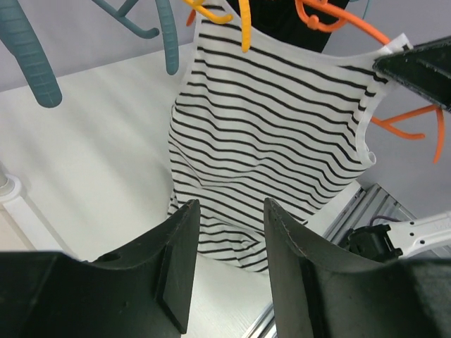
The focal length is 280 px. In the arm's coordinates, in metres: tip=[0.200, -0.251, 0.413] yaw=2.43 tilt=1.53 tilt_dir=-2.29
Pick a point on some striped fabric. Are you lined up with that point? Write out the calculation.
Striped fabric: pixel (270, 120)
Going straight down, the gripper lands at: (158, 320)
Offset right in the image ≈ 0.089 m
Offset up in the image ≈ 0.212 m
Image right, in the arm's axes = (cos(yaw), sin(yaw)) = (cos(2.43), sin(2.43)) = (-0.757, 0.653)
Image up, in the arm's axes = (-sin(yaw), cos(yaw)) = (-0.653, -0.757)
Move = offset right × image right + offset up × image up = 0.089 × (-0.757, 0.653) + 0.212 × (-0.653, -0.757) = (-0.206, -0.102) m
Target = tip + move = (0.200, -0.251) + (-0.206, -0.102) = (-0.006, -0.353) m
Distance to move = √((-0.206)² + (-0.102)²) = 0.230 m
Lined up (within 0.02 m)? 0.230 ≥ 0.02, so no
